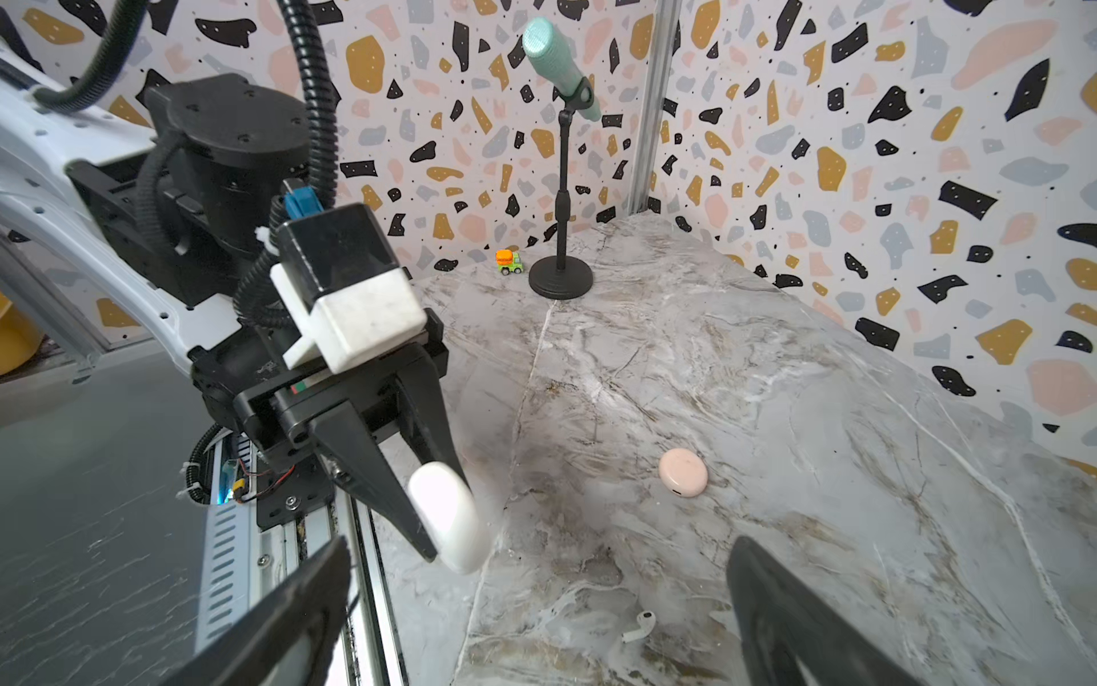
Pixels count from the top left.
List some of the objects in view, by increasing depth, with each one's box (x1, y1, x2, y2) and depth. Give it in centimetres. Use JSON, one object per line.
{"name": "round pink case", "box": [659, 448, 707, 497], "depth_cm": 40.8}
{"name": "mint green cylinder", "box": [523, 18, 601, 121], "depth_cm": 41.6}
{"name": "black microphone stand", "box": [529, 77, 594, 300], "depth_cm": 67.6}
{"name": "toy truck", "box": [496, 249, 523, 275], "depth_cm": 69.3}

